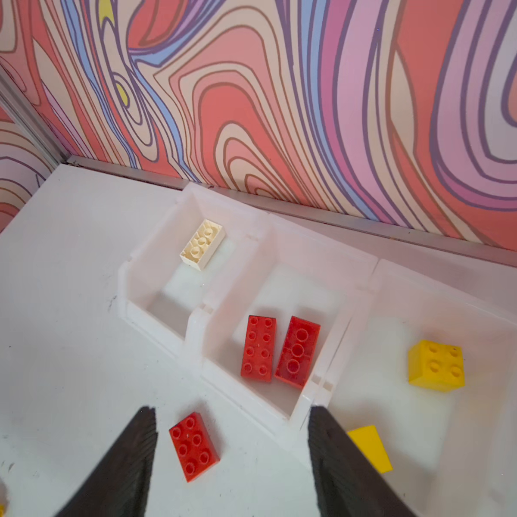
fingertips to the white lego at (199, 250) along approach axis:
0.304 metres.
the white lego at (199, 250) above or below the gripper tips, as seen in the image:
Above.
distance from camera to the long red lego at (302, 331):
0.317 metres.
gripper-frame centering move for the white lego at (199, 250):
Left: 0.046 metres / down: 0.084 metres.
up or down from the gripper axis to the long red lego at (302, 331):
Down.
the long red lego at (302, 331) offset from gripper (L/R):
Right: 0.078 metres.
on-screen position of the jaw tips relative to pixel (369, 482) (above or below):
Above.
